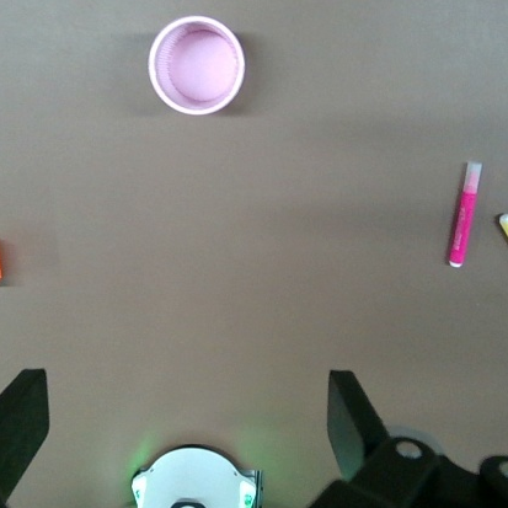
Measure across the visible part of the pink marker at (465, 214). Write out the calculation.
Real span ≈ 13.2 cm
Edges: (455, 267), (475, 162)
Span in the image = √((475 − 455)² + (267 − 162)²) = 107 px
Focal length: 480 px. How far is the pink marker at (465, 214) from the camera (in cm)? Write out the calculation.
Depth = focal length × real span ÷ span in the image = 480 × 13.2 ÷ 107 = 59.2 cm
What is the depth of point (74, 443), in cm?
71.7
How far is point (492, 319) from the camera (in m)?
0.629
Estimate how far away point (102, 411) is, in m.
0.696
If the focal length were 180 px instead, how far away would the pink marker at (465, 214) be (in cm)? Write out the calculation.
Depth = focal length × real span ÷ span in the image = 180 × 13.2 ÷ 107 = 22.2 cm
